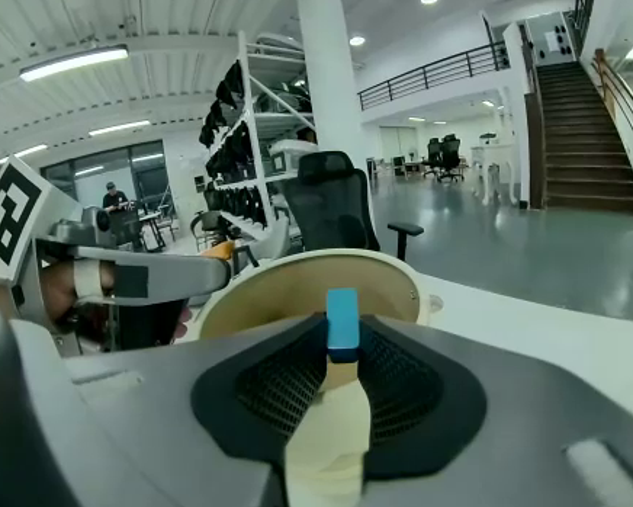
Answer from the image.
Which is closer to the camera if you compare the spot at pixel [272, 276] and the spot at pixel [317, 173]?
the spot at pixel [272, 276]

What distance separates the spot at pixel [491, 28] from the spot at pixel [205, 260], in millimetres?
6794 mm

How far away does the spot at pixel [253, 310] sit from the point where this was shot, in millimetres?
227 mm

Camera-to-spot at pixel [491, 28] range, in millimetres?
2364 mm

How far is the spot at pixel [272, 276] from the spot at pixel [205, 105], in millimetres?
5256 mm

